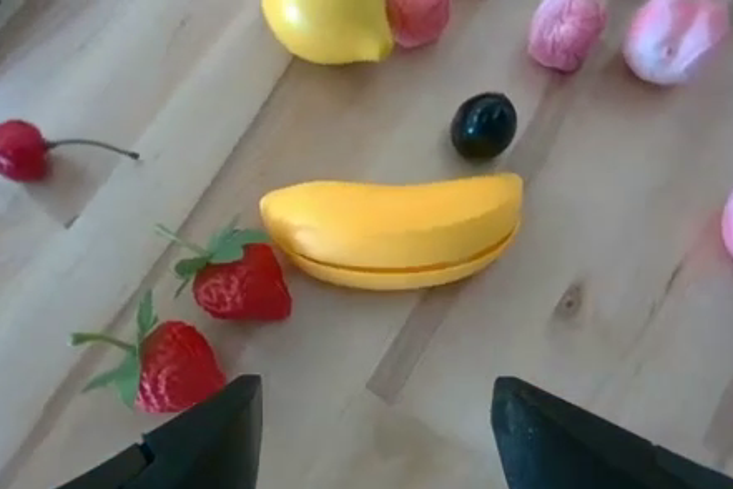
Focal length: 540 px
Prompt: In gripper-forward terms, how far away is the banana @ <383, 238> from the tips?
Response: ~7.6 cm

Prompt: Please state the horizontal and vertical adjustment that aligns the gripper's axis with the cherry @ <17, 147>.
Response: 12.9 cm left, 4.2 cm up

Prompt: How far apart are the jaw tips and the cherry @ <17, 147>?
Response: ~17.7 cm

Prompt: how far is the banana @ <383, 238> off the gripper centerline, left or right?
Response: 0.7 cm right

